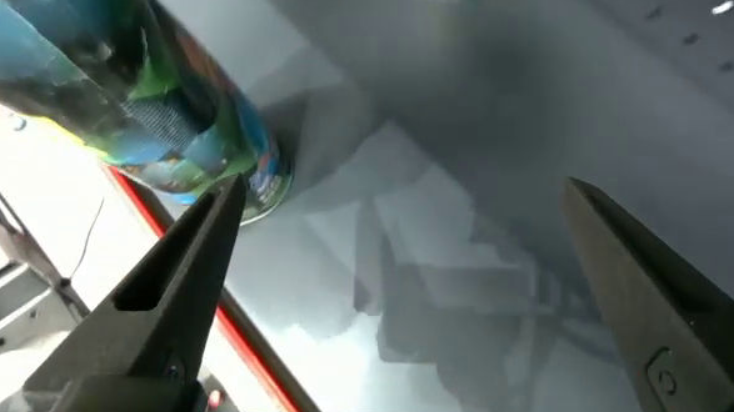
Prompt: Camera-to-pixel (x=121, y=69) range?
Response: About 10.7 cm

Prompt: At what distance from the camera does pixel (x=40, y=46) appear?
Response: About 9.1 cm

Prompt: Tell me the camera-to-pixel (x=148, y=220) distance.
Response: About 25.3 cm

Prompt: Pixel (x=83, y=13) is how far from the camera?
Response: About 9.2 cm

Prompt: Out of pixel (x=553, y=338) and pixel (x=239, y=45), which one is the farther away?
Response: Pixel (x=239, y=45)

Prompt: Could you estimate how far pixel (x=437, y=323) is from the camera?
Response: About 22.9 cm

